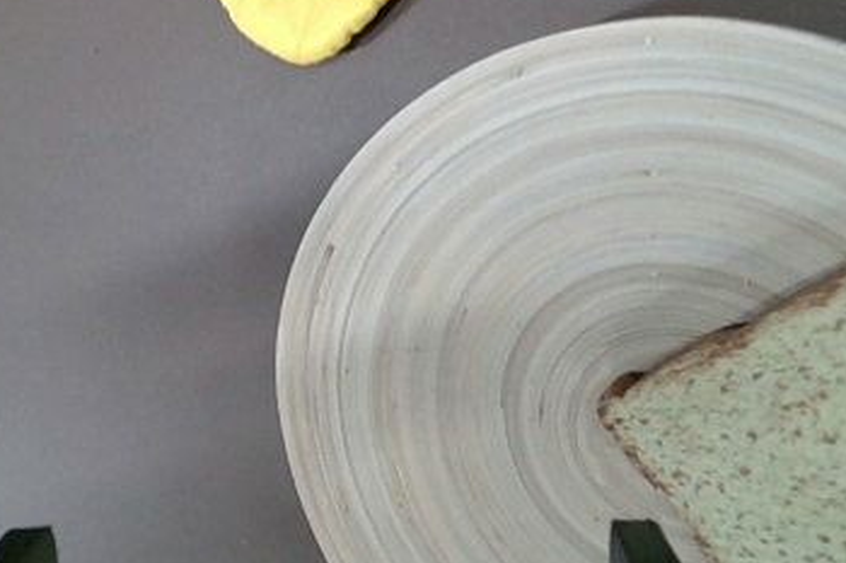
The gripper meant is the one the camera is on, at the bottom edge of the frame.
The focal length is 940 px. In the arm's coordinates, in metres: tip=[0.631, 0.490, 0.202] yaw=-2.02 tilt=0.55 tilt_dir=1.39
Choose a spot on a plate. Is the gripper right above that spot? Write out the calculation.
Plate: pixel (603, 194)
Where the gripper would land: (636, 252)
Offset right in the image: about -0.011 m
Offset up in the image: about 0.020 m
Image right, in the arm's axes = (cos(yaw), sin(yaw)) = (cos(-2.02), sin(-2.02)) = (-0.434, -0.901)
Image up, in the arm's axes = (-sin(yaw), cos(yaw)) = (0.901, -0.434)
Move = offset right * image right + offset up * image up = -0.011 * (-0.434, -0.901) + 0.020 * (0.901, -0.434) = (0.023, 0.001) m
Goal = tip + move = (0.631, 0.490) + (0.023, 0.001) = (0.654, 0.491) m
Distance to move = sqrt(0.023^2 + 0.001^2) = 0.023 m
Lined up (within 0.02 m)? 0.023 >= 0.02, so no
